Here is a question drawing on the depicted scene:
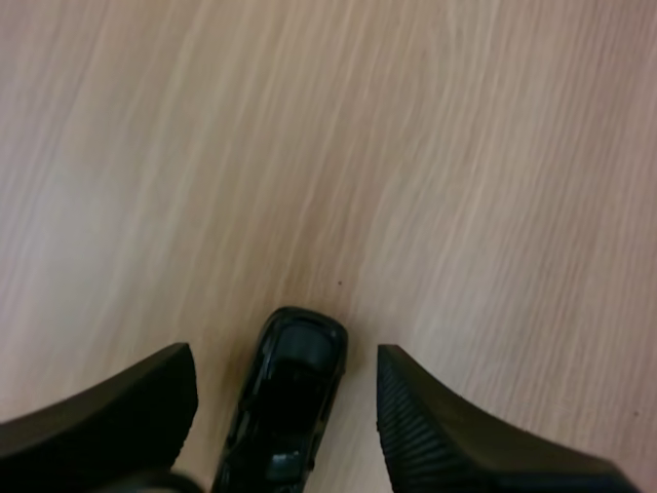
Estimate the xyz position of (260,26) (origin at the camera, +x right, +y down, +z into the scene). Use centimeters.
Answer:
(-2.4, -7.5, 13.2)

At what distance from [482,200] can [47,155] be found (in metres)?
0.15

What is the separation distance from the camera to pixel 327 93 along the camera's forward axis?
135mm

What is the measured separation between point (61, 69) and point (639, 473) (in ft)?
0.81

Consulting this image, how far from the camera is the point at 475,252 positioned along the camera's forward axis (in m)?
0.14

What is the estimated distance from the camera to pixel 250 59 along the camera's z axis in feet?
0.43

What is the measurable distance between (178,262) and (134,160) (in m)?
0.04

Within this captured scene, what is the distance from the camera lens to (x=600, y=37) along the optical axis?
14.5 centimetres

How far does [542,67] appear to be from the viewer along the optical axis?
0.14m

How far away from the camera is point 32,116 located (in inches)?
4.93

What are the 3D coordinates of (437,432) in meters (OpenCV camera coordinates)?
(0.019, 0.033, 0.071)

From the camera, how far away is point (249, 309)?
0.13 meters

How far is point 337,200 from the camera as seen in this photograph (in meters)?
0.14

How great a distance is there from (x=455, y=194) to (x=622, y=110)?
0.07m

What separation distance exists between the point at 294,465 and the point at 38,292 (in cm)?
9.7

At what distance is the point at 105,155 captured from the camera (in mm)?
128

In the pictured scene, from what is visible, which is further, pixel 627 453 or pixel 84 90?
pixel 627 453

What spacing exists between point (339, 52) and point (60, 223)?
10.8cm

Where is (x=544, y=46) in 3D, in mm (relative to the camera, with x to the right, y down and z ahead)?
(77, -74, 142)
